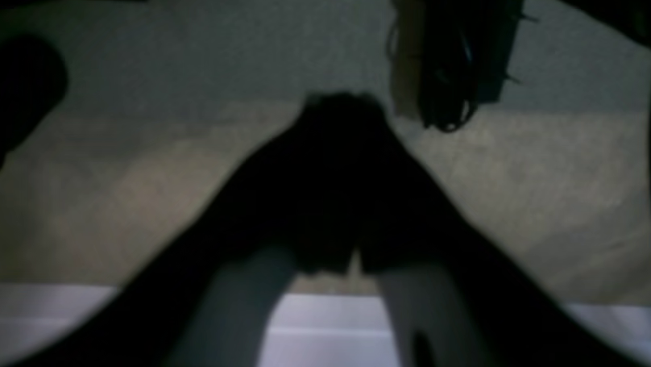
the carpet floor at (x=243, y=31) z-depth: 696 mm
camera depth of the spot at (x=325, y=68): 733 mm
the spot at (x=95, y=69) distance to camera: 762 mm
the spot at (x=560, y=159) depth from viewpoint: 850 mm
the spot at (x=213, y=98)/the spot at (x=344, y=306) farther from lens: The spot at (x=344, y=306)
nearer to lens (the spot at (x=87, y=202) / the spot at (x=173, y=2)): The spot at (x=173, y=2)
